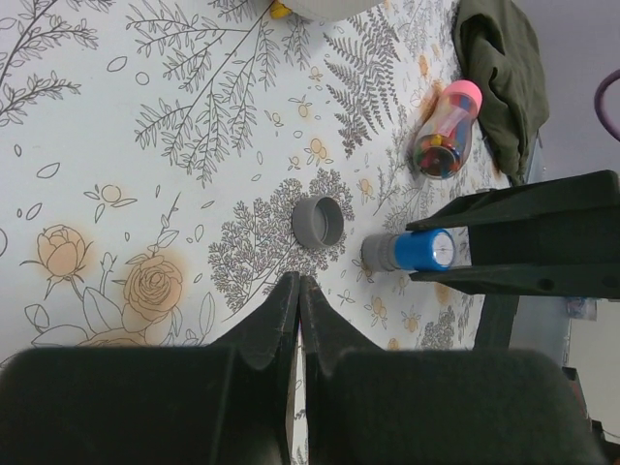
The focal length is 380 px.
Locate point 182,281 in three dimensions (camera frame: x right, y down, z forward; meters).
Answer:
(-0.056, 0.021, 0.179)

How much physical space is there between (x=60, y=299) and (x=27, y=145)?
58 mm

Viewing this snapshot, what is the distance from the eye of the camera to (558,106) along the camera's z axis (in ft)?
2.334

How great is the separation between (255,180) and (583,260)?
21.4 cm

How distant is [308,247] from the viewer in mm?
238

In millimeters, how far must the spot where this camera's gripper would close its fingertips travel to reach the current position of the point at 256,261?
67

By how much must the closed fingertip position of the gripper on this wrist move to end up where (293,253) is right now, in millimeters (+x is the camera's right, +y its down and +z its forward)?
(-4, -7, 84)

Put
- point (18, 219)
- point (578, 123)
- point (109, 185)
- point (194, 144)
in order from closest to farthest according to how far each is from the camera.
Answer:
point (18, 219), point (109, 185), point (194, 144), point (578, 123)

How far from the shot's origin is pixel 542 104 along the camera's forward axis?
602mm

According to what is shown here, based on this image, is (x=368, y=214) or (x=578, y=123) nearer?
(x=368, y=214)

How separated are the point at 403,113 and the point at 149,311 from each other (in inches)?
11.22

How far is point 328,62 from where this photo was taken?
272 mm

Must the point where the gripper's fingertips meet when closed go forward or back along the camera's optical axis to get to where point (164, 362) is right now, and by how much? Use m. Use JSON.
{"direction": "back", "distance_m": 0.117}

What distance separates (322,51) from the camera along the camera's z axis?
0.267 metres

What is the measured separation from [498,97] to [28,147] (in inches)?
19.74

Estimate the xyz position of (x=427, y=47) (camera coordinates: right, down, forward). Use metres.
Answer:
(0.134, -0.200, 0.401)

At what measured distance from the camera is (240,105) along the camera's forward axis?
0.211 meters

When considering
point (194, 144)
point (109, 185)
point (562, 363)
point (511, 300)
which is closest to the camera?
point (109, 185)

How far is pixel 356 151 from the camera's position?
0.290 m

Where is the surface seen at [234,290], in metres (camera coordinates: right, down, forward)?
(-0.035, 0.028, 0.200)

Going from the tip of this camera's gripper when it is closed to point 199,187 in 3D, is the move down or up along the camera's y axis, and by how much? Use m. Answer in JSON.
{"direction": "up", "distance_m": 0.042}

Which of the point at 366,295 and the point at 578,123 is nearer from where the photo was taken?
the point at 366,295

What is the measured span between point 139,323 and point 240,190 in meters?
0.085

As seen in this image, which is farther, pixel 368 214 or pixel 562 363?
pixel 562 363

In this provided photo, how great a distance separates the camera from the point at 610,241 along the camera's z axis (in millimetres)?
231

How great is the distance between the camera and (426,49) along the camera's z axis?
0.399 m
